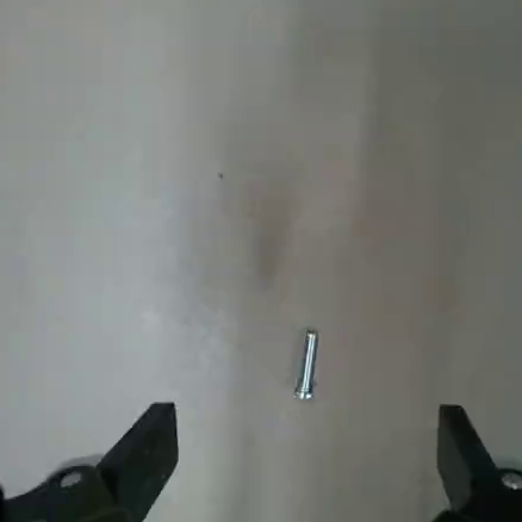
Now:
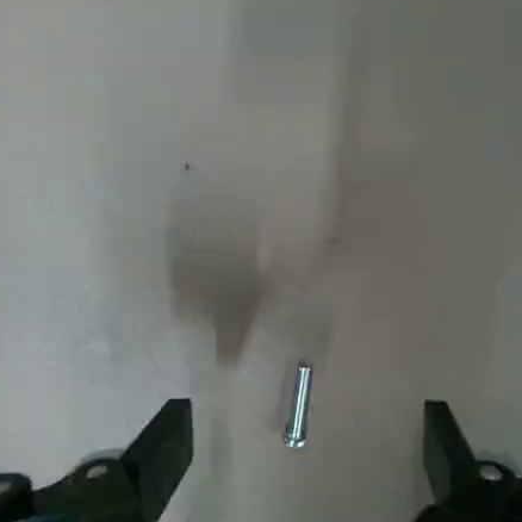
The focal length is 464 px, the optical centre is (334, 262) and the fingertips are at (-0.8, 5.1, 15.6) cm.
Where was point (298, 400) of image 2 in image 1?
[307, 358]
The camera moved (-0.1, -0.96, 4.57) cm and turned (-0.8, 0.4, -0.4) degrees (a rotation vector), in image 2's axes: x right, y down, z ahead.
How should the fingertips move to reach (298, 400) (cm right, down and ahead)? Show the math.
Same point in image 1: (307, 358)
Lens distortion: small
Without the rotation = (307, 358) rotated by (0.8, -0.4, 0.4) degrees = (303, 351)
Parallax in y = 351 − 400 = -49 px
Pixels from centre = 351 − 262 = 89 px
Depth = (focal length × move down − pixels from centre × move ahead) / parallax = (464 × (-0.96) − 89 × 4.57) / (-49) = (-445.44 − 406.73) / (-49) = -852.17 / (-49) = 17.4 cm
Right of the camera = (x − centre x) × depth / focal length = (298 − 334) × 17.4 / 464 = -1.3 cm
Down from the camera = (y − centre y) × depth / focal length = (400 − 262) × 17.4 / 464 = 5.2 cm
From the fingertips = (right, down, depth) − fingertips = (-1.3, 5.2, 17.4) − (-0.8, 5.1, 15.6) = (-0.5, 0.1, 1.8) cm
Would the fingertips close on that exact spot? no
